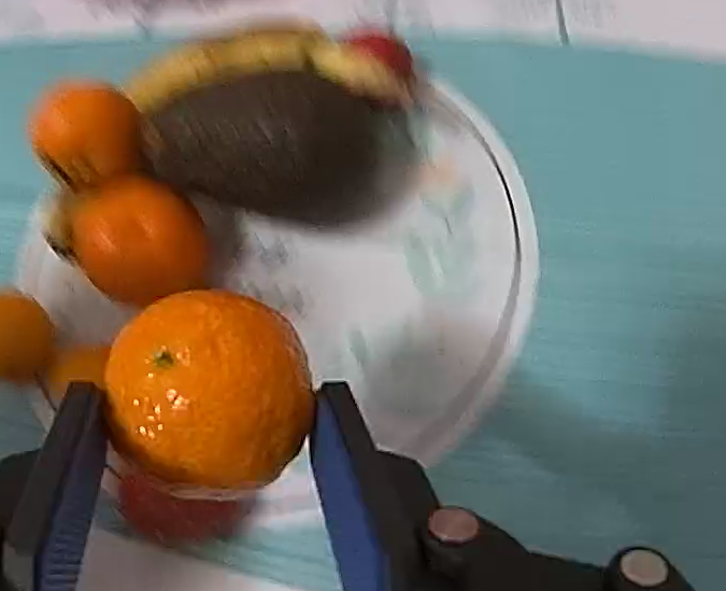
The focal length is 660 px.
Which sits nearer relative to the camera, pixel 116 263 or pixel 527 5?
pixel 116 263

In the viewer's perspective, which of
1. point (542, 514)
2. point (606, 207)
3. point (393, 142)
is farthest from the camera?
point (393, 142)

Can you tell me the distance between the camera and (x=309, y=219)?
8.62 inches

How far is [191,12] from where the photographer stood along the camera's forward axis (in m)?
0.305

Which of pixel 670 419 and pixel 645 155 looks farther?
pixel 645 155

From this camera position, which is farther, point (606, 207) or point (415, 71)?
point (415, 71)

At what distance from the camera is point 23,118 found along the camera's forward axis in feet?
0.949

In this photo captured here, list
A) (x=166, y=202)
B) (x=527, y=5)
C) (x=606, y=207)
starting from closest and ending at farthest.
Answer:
(x=166, y=202) → (x=606, y=207) → (x=527, y=5)

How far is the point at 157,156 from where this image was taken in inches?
8.10

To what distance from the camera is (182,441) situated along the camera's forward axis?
10.3cm

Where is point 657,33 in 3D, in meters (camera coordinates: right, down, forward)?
(0.141, -0.111, 0.263)

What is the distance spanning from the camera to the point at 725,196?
226mm

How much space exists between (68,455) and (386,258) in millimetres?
158

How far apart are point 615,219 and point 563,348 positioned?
54mm

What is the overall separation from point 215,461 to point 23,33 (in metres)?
0.327

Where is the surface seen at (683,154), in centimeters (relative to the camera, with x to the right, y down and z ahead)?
(13.0, -5.1, 23.6)

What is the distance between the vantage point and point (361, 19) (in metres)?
0.286

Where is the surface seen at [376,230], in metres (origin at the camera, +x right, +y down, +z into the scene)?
(0.005, -0.023, 0.238)

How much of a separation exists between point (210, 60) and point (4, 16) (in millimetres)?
198

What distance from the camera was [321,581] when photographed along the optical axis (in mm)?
188

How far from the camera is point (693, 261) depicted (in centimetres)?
21.8

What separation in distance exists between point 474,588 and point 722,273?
18.7 centimetres

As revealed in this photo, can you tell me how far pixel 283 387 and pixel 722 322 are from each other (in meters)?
0.170
